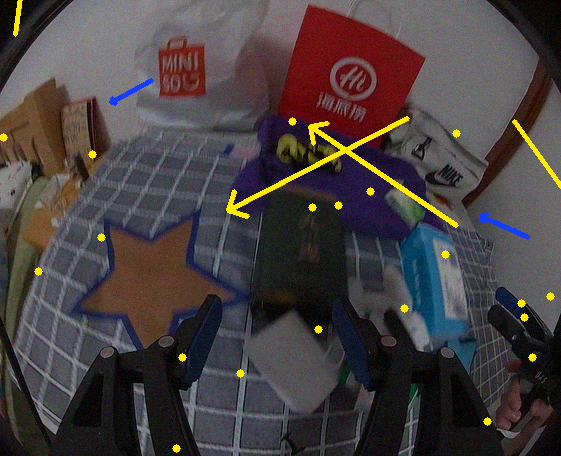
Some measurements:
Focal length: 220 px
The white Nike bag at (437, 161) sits 366 mm from the camera.
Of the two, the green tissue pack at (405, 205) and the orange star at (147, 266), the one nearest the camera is the orange star.
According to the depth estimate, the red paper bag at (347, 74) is 275 mm from the camera.
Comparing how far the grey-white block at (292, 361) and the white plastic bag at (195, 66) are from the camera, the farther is the white plastic bag.
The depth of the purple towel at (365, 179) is 364 mm.
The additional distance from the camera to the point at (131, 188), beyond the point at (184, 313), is 57 mm.
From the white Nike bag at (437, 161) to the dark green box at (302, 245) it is 437 mm.
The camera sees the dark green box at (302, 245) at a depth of 182 mm.
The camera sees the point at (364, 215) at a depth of 265 mm.
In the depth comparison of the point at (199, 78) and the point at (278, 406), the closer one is the point at (278, 406).
